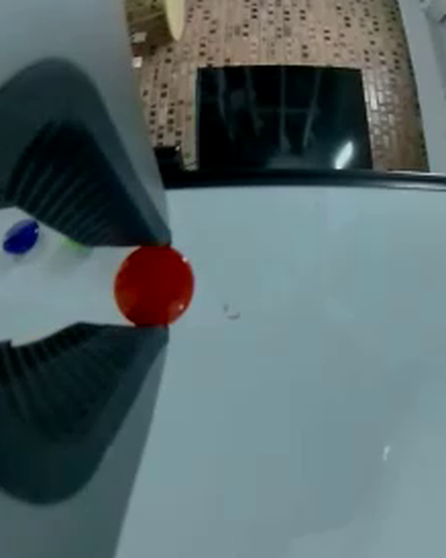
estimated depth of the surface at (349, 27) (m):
1.870
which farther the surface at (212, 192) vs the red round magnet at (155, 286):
surface at (212, 192)
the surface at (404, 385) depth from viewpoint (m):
0.125
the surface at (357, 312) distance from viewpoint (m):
0.152
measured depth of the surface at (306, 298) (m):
0.162
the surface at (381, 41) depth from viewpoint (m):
1.841
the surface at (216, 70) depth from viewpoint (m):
1.170
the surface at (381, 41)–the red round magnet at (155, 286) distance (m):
2.803
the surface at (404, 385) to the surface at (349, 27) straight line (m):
2.782
